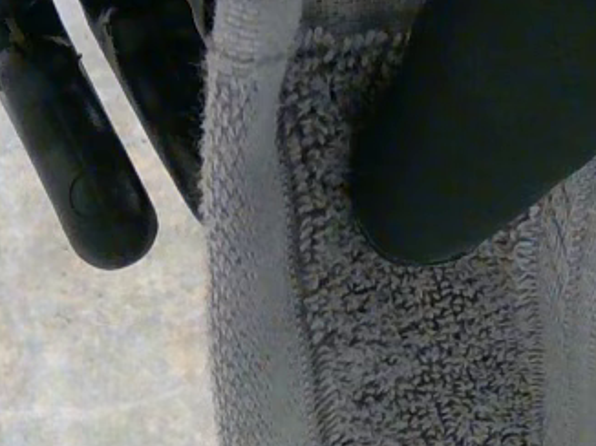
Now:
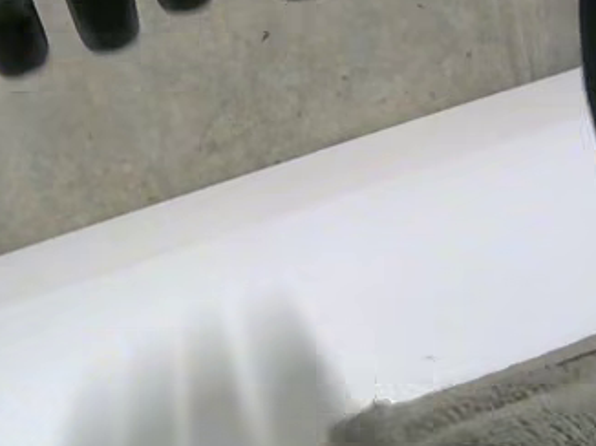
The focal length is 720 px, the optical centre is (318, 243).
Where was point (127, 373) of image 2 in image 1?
out of view
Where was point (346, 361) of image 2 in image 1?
out of view
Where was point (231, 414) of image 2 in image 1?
out of view
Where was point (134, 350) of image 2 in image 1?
out of view
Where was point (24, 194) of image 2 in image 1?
out of view
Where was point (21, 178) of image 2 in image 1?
out of view
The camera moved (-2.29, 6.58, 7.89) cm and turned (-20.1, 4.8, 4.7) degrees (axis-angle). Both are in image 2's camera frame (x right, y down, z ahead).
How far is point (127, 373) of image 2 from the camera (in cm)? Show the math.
Same point in image 1: out of view, so can't triangulate
Estimated depth ≈ 30.5 cm
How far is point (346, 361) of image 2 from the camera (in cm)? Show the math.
Same point in image 1: out of view, so can't triangulate
Estimated depth ≈ 26.2 cm
